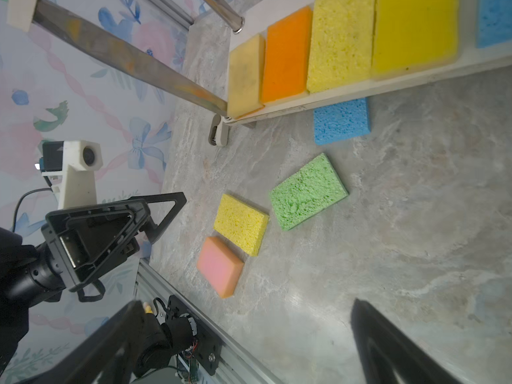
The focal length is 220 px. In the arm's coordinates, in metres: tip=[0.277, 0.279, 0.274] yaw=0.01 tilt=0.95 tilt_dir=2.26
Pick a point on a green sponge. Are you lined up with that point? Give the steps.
Green sponge: pixel (313, 189)
Spot straight below the gripper: (377, 263)
Error right in the picture ≈ -0.072 m
Error up in the picture ≈ 0.100 m
Picture right, in the arm's axes = (cos(yaw), sin(yaw)) = (cos(0.01), sin(0.01)) = (1.000, 0.010)
Picture up, in the arm's axes = (-sin(yaw), cos(yaw)) = (-0.010, 1.000)
Move = error right × picture right + error up × picture up = -0.072 × (1.000, 0.010) + 0.100 × (-0.010, 1.000) = (-0.073, 0.099) m
Target = tip + move = (0.277, 0.279) + (-0.073, 0.099) = (0.204, 0.378) m
Length of the move = √((-0.073)² + 0.099²) = 0.123 m
Lined up (within 0.02 m)? 0.123 ≥ 0.02, so no
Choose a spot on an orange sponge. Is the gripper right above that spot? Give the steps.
Orange sponge: pixel (289, 33)
Spot straight below the gripper: (377, 263)
Error right in the picture ≈ -0.058 m
Error up in the picture ≈ 0.299 m
Picture right, in the arm's axes = (cos(yaw), sin(yaw)) = (cos(0.01), sin(0.01)) = (1.000, 0.010)
Picture up, in the arm's axes = (-sin(yaw), cos(yaw)) = (-0.010, 1.000)
Move = error right × picture right + error up × picture up = -0.058 × (1.000, 0.010) + 0.299 × (-0.010, 1.000) = (-0.061, 0.298) m
Target = tip + move = (0.277, 0.279) + (-0.061, 0.298) = (0.216, 0.577) m
Length of the move = √((-0.061)² + 0.298²) = 0.304 m
Lined up (within 0.02 m)? 0.304 ≥ 0.02, so no
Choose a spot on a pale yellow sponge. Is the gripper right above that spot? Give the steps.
Pale yellow sponge: pixel (241, 221)
Spot straight below the gripper: (377, 263)
Error right in the picture ≈ -0.225 m
Error up in the picture ≈ 0.061 m
Picture right, in the arm's axes = (cos(yaw), sin(yaw)) = (cos(0.01), sin(0.01)) = (1.000, 0.010)
Picture up, in the arm's axes = (-sin(yaw), cos(yaw)) = (-0.010, 1.000)
Move = error right × picture right + error up × picture up = -0.225 × (1.000, 0.010) + 0.061 × (-0.010, 1.000) = (-0.226, 0.059) m
Target = tip + move = (0.277, 0.279) + (-0.226, 0.059) = (0.051, 0.338) m
Length of the move = √((-0.226)² + 0.059²) = 0.234 m
Lined up (within 0.02 m)? 0.234 ≥ 0.02, so no
